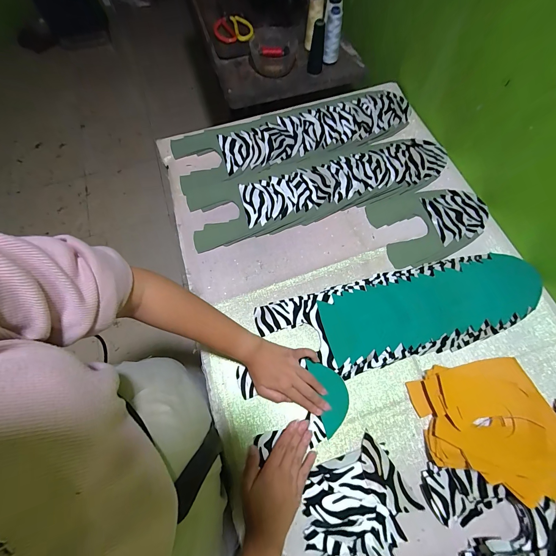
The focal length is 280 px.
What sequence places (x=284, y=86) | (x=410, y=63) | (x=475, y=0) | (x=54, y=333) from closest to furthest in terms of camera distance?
1. (x=54, y=333)
2. (x=475, y=0)
3. (x=410, y=63)
4. (x=284, y=86)

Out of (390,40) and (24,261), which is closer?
(24,261)

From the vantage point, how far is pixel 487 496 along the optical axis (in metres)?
0.377

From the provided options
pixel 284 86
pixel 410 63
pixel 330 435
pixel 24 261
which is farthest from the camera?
pixel 284 86

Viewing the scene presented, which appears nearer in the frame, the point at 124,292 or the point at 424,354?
the point at 124,292

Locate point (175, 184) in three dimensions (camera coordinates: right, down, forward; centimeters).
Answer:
(-22.4, -20.4, 62.1)

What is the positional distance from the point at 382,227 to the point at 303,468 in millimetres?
449

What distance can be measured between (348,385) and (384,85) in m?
0.728

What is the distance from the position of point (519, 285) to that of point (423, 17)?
57.8cm

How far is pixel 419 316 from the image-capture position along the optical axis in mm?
489

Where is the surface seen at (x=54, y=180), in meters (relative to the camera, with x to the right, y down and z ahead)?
(-1.164, -0.506, 1.481)

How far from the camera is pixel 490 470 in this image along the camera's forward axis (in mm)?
378

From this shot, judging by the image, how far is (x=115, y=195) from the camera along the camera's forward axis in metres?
1.498

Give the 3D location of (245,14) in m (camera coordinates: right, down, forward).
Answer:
(-0.095, -0.761, 0.822)

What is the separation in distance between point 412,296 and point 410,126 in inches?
17.05

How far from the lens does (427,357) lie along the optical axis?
1.561 ft

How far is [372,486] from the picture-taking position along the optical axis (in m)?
0.396

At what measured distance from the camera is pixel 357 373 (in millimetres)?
469

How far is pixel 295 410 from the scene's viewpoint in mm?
450

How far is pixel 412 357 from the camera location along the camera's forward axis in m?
0.474

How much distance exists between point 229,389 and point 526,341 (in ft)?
1.658

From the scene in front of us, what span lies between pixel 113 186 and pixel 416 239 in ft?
4.998

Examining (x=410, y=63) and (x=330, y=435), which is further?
(x=410, y=63)
